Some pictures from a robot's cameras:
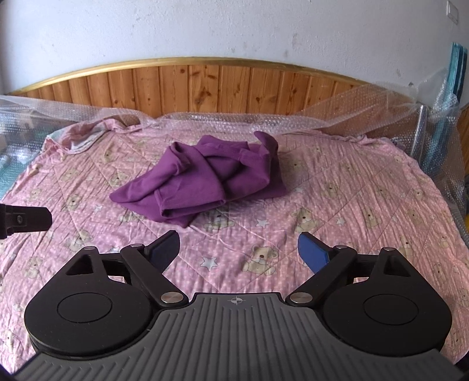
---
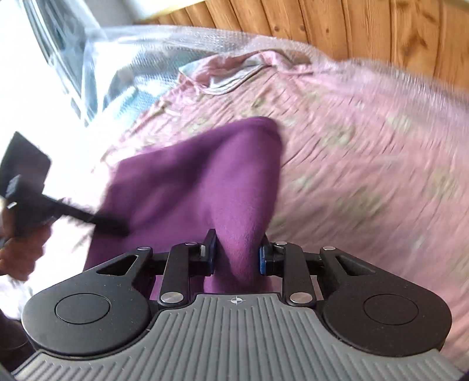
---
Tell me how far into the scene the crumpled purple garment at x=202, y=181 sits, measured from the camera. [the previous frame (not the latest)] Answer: 39.7 centimeters
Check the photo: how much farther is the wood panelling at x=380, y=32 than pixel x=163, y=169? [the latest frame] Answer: 6.8 centimeters
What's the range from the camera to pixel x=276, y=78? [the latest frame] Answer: 44.9 centimeters
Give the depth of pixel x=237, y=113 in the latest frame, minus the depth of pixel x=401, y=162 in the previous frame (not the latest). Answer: -22.6 centimeters
